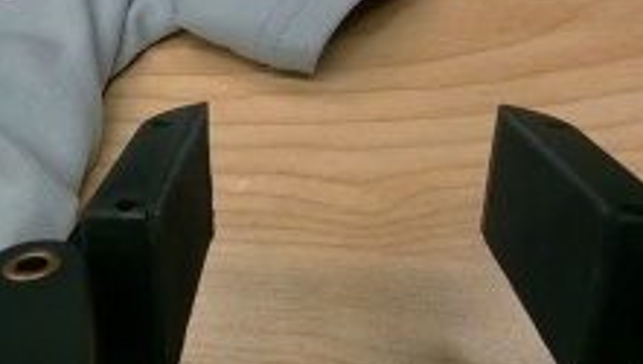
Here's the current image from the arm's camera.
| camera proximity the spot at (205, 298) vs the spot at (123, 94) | spot at (205, 298) |
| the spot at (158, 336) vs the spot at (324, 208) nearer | spot at (158, 336) |
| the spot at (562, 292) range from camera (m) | 0.081 |
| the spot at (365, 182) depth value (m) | 0.150 |
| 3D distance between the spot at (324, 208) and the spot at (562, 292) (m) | 0.072 |
